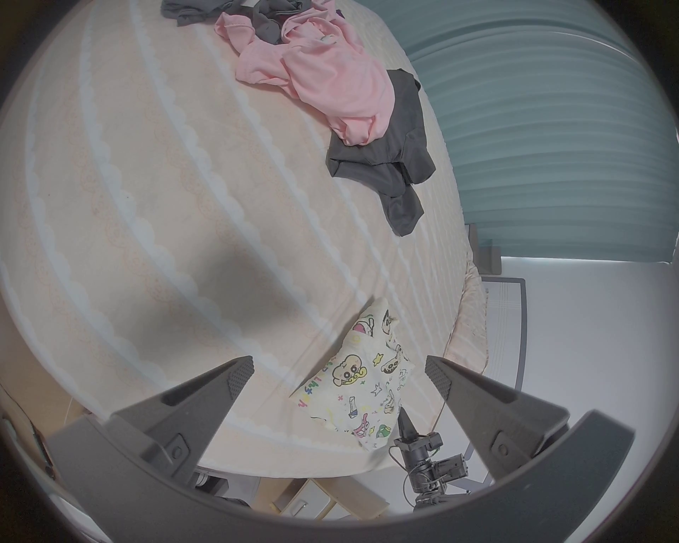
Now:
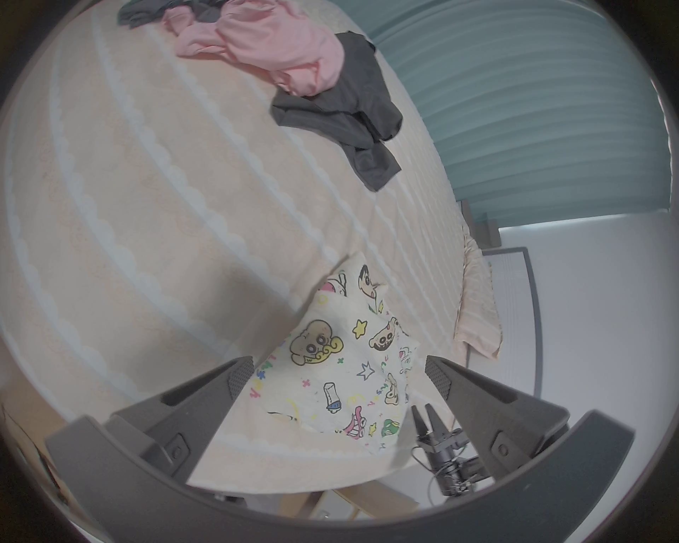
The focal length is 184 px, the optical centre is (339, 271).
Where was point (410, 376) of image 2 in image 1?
[402, 391]
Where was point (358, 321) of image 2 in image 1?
[377, 354]
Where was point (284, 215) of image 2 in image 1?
[332, 267]
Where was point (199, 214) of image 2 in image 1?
[271, 269]
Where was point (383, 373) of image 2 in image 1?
[386, 390]
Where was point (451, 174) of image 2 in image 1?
[464, 199]
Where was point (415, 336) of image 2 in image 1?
[412, 360]
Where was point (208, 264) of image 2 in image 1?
[277, 311]
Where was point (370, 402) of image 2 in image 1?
[374, 411]
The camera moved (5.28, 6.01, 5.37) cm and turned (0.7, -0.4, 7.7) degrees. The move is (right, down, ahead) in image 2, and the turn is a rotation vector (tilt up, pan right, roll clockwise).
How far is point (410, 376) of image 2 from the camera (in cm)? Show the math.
Match in image 1: (402, 391)
Lens distortion: too large to triangulate
Estimated depth: about 37.4 cm
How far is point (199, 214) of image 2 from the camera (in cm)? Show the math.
Match in image 1: (271, 269)
Lens distortion: too large to triangulate
Estimated depth: about 13.3 cm
